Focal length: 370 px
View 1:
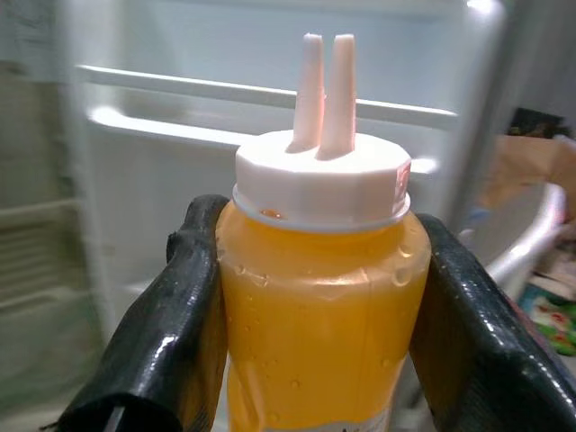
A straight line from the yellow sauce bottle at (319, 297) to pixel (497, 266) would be 453 mm long.
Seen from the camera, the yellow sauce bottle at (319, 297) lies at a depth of 61 mm.
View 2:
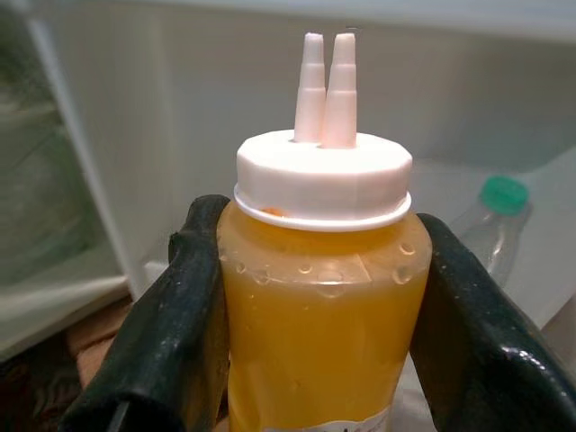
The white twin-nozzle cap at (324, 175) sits 59 mm from the camera.
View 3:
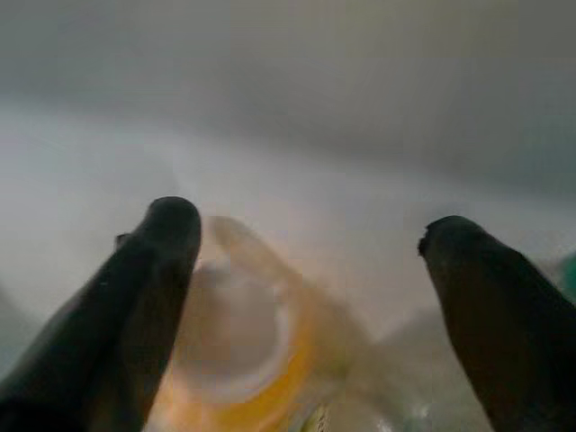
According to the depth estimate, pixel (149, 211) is 90 mm from the camera.
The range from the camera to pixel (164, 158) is 126 mm.
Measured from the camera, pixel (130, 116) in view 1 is 360 mm away.
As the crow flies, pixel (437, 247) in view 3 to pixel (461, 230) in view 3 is 8 mm.
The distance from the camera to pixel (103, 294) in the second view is 467 mm.
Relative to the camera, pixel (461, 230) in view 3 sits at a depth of 86 mm.
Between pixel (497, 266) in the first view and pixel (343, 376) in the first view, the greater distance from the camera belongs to pixel (497, 266) in the first view.
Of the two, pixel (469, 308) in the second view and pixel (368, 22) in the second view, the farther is pixel (368, 22) in the second view.
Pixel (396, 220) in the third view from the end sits 66 mm from the camera.
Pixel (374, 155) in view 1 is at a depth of 65 mm.
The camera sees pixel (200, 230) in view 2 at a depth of 73 mm.
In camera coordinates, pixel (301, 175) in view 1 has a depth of 58 mm.
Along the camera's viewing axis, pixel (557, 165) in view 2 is 219 mm out.
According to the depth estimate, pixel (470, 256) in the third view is 76 mm from the camera.
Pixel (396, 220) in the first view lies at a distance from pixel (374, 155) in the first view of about 13 mm.
